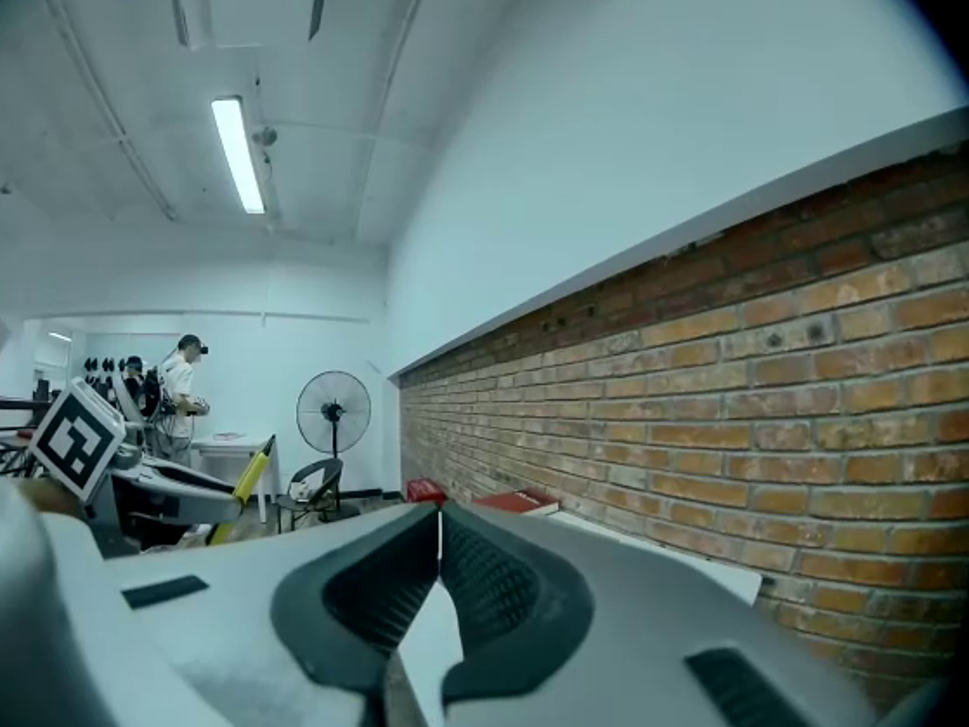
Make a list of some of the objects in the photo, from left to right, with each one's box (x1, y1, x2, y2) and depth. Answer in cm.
1. white table: [191, 434, 279, 522]; 194.1 cm
2. black chair: [276, 458, 343, 533]; 165.4 cm
3. black standing fan: [296, 371, 371, 458]; 225.8 cm
4. red box: [407, 479, 447, 508]; 160.1 cm
5. red box: [473, 489, 560, 515]; 77.6 cm

